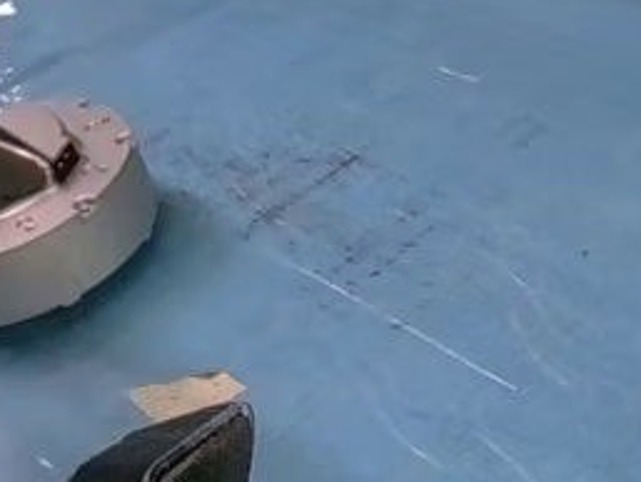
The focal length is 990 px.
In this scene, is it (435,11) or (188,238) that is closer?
(188,238)

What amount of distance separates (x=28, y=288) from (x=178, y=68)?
16.8cm

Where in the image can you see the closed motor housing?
(1, 218)

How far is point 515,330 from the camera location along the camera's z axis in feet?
0.896

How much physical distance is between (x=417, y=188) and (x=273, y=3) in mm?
180

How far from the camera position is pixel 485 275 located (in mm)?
295

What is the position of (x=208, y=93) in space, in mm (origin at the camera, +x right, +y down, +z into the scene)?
(-45, -59, 425)

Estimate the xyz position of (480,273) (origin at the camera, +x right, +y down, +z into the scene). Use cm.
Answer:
(4.8, 1.0, 29.7)

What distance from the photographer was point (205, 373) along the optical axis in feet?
0.951

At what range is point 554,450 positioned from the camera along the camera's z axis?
237 millimetres

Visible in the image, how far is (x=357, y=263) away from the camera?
314mm

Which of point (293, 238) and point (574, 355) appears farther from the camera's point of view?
point (293, 238)

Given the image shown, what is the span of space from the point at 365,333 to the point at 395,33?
186 millimetres

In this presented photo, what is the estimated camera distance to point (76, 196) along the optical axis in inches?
12.38

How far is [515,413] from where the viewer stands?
0.820 ft

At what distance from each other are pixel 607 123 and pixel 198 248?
0.148m

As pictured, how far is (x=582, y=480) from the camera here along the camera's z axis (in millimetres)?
227

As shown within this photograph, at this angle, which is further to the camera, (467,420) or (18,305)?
(18,305)
